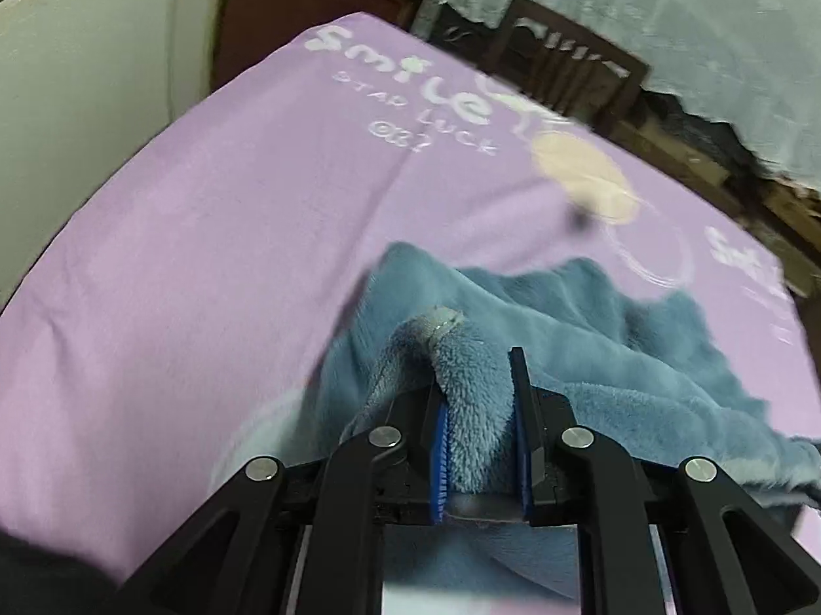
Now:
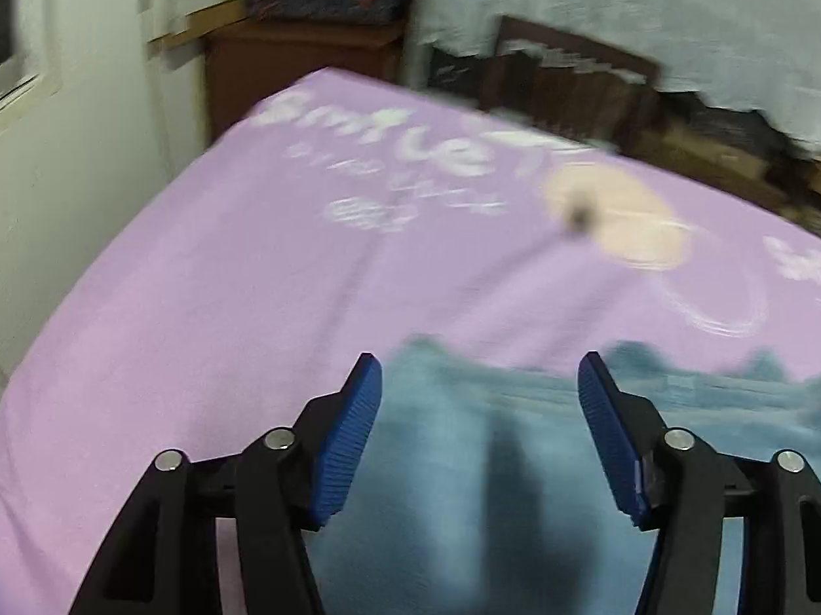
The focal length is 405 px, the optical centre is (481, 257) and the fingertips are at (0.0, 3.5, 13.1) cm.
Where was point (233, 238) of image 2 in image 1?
[292, 133]
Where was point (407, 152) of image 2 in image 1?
[429, 96]
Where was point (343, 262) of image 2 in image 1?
[380, 166]
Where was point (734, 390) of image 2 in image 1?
[654, 319]
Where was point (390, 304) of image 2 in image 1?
[412, 201]
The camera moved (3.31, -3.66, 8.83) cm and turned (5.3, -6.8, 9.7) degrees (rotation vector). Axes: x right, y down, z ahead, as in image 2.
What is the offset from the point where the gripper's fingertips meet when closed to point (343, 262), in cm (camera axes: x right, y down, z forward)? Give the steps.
In image 1: (380, 166)
Lens distortion: small
Without the rotation = (380, 166) rotated by (-5.3, 6.8, -9.7) degrees = (421, 220)
Parallax in x = 421 - 343 = 78 px
Pixels from centre = 421 - 481 = -60 px
Depth = (focal length * move right - pixels from centre * move ahead) / parallax = (405 * 3.31 - (-60) * 8.83) / 78 = (1340.55 - (-529.8)) / 78 = 1870.35 / 78 = 24.0 cm
Right of the camera: about -8.6 cm
Down from the camera: about 0.3 cm
From the fingertips = (right, down, depth) - fingertips = (-8.6, 0.3, 24.0) - (0.0, 3.5, 13.1) = (-8.6, -3.2, 10.9) cm
Between the fingers? no
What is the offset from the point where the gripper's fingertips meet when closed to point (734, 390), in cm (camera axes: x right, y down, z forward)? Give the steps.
In image 1: (654, 319)
Lens distortion: too large to triangulate
Depth: about 18.6 cm
Right of the camera: about 14.2 cm
Down from the camera: about 7.5 cm
From the fingertips = (right, down, depth) - fingertips = (14.2, 7.5, 18.6) - (0.0, 3.5, 13.1) = (14.2, 4.0, 5.5) cm
Between the fingers? no
